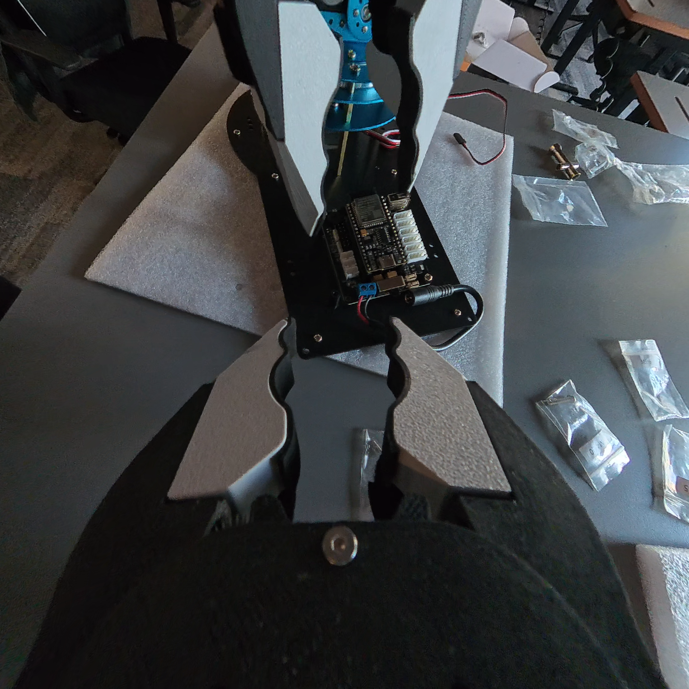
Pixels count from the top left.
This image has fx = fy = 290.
camera to the foam located at 186,231 distance pls
a. 8 inches b. 4 inches
Answer:
a.
How far away from the viewer does the board located at 376,245 sit?
a. 25 inches b. 7 inches c. 13 inches
Answer:
b.
Depth check: which is nearer the camera, the grey table located at 577,298 or the brass standoff located at 562,164?
a. the grey table b. the brass standoff
Answer:
a.
Which of these is closer to the viewer: the surface at 151,228 or the surface at 318,422?
a. the surface at 318,422 b. the surface at 151,228
Answer:
a.
How far away from the viewer does the surface at 193,176 sit?
a. 9 inches b. 4 inches
Answer:
a.
